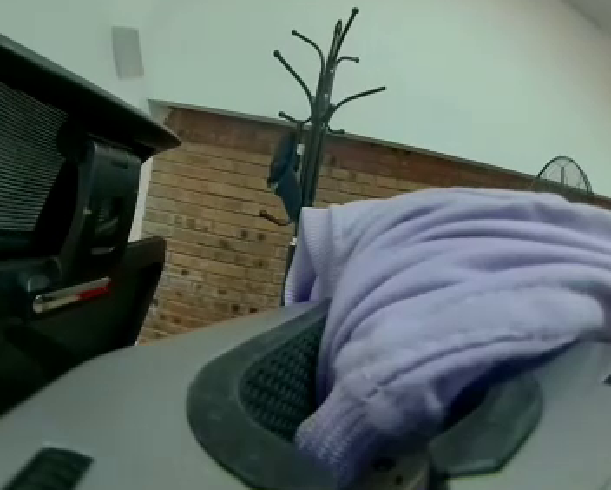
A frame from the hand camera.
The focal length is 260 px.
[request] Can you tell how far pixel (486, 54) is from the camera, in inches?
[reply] 37.5
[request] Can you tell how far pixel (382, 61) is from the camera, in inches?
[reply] 37.9
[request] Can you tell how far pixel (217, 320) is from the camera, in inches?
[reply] 50.1
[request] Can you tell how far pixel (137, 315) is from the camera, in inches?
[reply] 17.5
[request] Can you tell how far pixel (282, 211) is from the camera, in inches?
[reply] 47.4
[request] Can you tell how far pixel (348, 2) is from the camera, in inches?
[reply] 35.6
